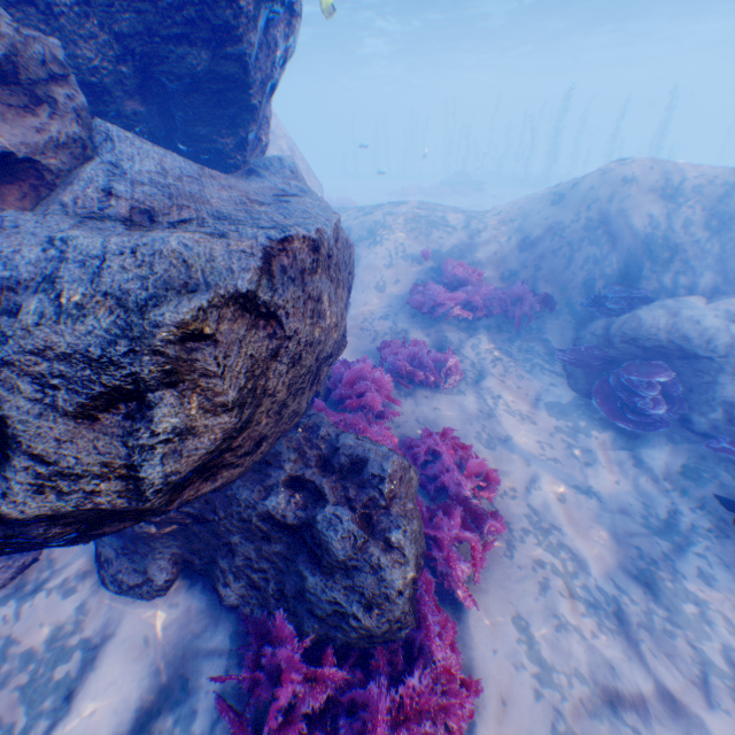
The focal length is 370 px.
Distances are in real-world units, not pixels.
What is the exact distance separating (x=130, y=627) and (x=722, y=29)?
59.2m

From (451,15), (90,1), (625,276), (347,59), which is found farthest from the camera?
(347,59)

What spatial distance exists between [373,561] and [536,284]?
873cm

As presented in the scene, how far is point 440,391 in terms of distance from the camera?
731 centimetres

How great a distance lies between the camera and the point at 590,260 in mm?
9203

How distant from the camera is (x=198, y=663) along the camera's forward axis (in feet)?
10.7

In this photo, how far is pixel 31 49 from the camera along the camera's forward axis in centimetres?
328

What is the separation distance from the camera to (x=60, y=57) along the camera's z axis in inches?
146

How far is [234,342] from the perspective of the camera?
255 centimetres

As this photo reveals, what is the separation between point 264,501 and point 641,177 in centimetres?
1156

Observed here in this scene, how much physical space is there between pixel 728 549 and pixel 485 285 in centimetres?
658

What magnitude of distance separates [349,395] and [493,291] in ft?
17.2

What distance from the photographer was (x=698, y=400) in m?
6.63

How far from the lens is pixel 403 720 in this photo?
2.87m

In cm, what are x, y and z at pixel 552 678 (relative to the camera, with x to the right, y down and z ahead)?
(177, 297, 351)

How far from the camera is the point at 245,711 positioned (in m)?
2.81

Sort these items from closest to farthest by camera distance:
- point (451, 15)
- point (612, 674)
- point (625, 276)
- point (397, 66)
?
point (612, 674) < point (625, 276) < point (451, 15) < point (397, 66)

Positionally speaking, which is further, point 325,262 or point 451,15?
point 451,15

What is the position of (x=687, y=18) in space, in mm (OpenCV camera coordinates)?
(27619, -30098, 31734)

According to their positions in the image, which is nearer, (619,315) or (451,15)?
(619,315)

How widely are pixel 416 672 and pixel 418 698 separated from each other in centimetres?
16

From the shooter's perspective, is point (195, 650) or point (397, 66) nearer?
point (195, 650)

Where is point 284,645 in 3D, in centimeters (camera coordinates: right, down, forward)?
(-67, 225, 296)
